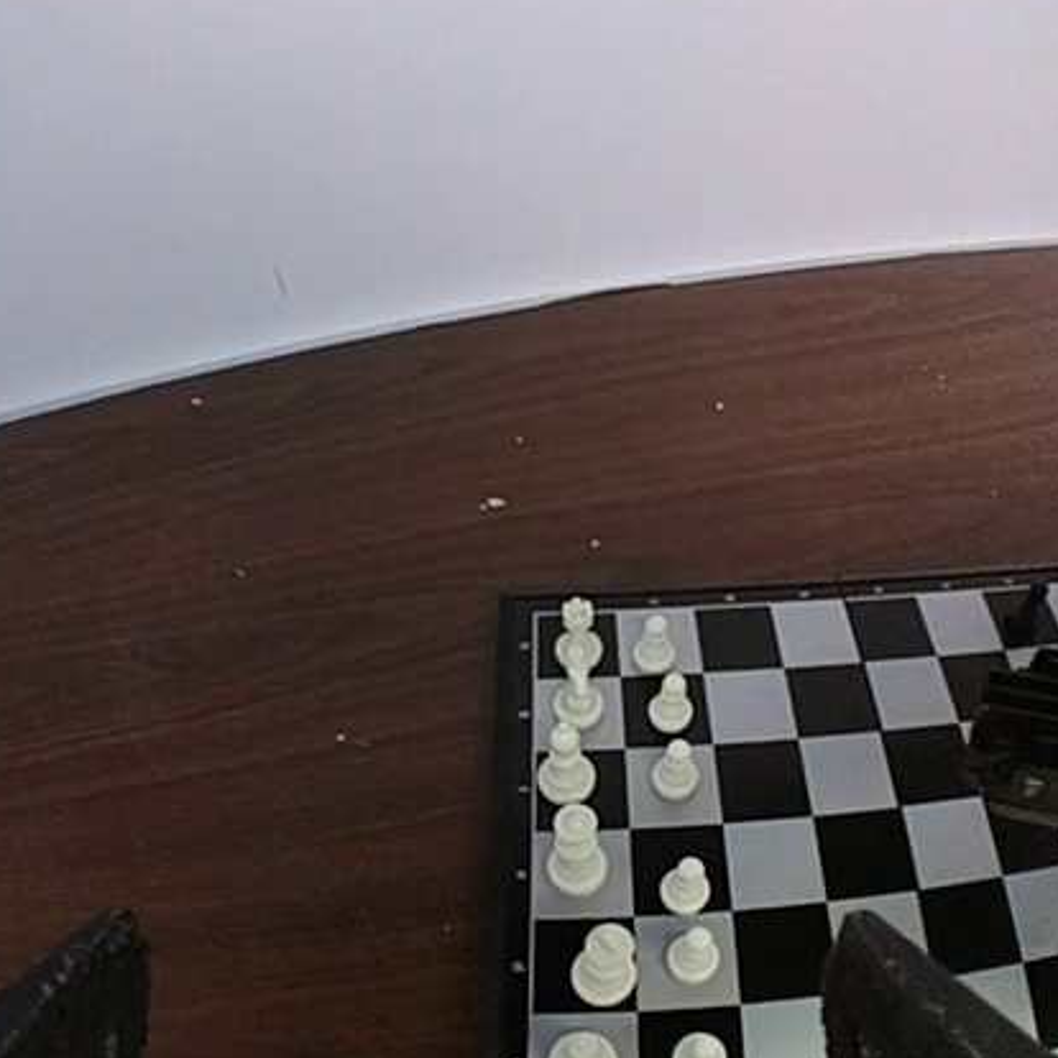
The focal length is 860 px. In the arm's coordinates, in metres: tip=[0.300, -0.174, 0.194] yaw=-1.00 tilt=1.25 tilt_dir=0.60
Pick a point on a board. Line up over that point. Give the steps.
Board: at (834, 691)
Going straight down, the gripper lands: below the image
Gap right in the image ≈ 0.117 m
Gap up in the image ≈ 0.147 m
Image right, in the arm's axes = (cos(yaw), sin(yaw)) = (cos(-1.00), sin(-1.00)) = (0.540, -0.841)
Image up, in the arm's axes = (-sin(yaw), cos(yaw)) = (0.841, 0.540)
Move = gap right × image right + gap up × image up = 0.117 × (0.540, -0.841) + 0.147 × (0.841, 0.540) = (0.187, -0.019) m
Target = tip + move = (0.300, -0.174) + (0.187, -0.019) = (0.487, -0.193) m
Length of the move = √(0.187² + (-0.019)²) = 0.188 m
Lined up before moving (within 0.02 m)? 0.188 ≥ 0.02, so no
